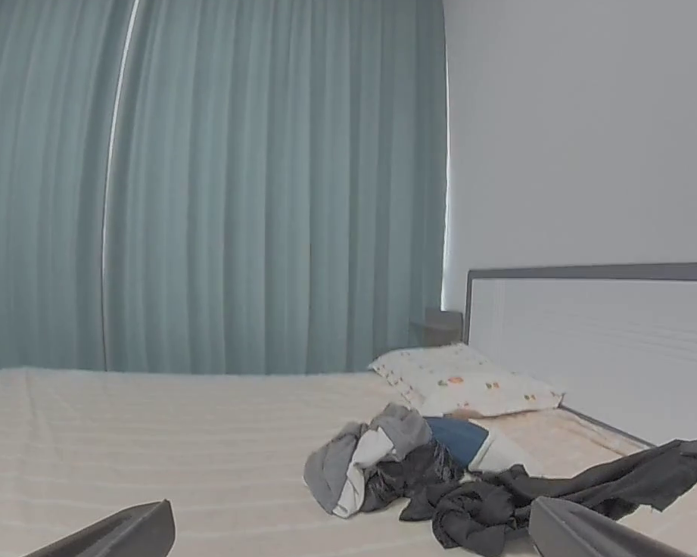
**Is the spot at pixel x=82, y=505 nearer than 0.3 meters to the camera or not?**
no

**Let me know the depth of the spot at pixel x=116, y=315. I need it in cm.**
I'd say 170.4 centimeters.

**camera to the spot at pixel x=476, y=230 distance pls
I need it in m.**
Roughly 1.723 meters.

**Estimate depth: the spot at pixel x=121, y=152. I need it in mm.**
That's 1710 millimeters.

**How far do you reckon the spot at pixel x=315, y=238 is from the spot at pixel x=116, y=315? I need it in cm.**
Estimated: 103.5 centimeters.

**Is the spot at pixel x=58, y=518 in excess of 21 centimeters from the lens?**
yes

